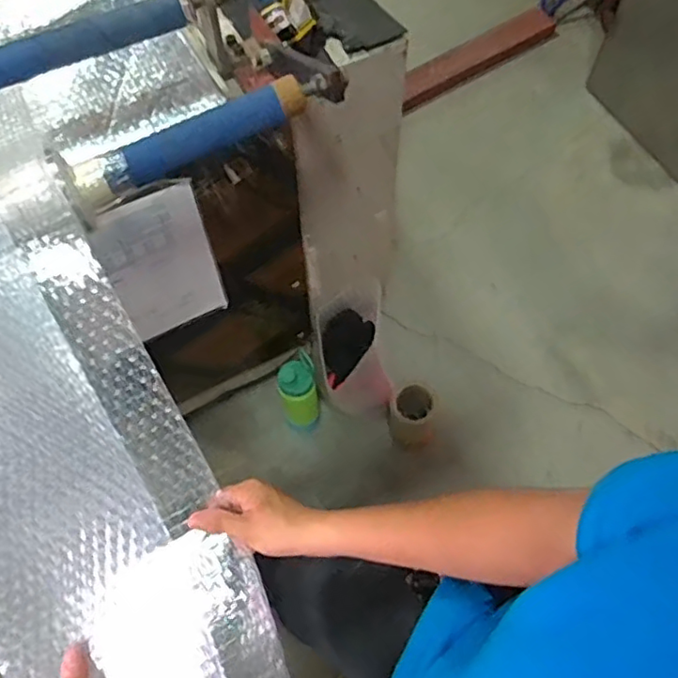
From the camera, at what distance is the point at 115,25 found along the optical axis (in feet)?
2.018

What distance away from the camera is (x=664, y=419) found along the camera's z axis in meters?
1.291

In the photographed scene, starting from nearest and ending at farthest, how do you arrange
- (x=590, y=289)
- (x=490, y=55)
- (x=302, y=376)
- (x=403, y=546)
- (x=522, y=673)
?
1. (x=522, y=673)
2. (x=403, y=546)
3. (x=302, y=376)
4. (x=590, y=289)
5. (x=490, y=55)

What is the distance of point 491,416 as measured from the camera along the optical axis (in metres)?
1.232

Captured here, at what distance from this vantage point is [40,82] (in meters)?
0.693

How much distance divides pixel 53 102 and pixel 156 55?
0.133m

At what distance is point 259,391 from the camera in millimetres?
1253

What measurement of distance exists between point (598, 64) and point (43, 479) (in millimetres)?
1853

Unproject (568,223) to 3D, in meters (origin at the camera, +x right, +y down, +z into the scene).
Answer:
(0.536, -0.269, 1.405)

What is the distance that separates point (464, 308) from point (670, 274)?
473 mm

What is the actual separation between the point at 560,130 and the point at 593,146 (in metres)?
0.098

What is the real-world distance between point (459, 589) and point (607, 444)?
90.4 cm

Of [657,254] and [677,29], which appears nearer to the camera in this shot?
[657,254]

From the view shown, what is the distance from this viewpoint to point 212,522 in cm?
54.1

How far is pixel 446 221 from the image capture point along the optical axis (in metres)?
1.369

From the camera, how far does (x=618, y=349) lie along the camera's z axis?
134.9cm

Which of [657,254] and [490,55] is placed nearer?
[657,254]

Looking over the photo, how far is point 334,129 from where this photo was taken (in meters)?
0.809

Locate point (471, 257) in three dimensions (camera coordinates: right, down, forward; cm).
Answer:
(30.4, -18.6, 137.4)

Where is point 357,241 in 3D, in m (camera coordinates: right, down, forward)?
(0.032, -0.169, 1.045)

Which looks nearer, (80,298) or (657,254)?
(80,298)

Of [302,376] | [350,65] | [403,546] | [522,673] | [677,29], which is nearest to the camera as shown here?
[522,673]

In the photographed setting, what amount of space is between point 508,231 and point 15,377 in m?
1.150
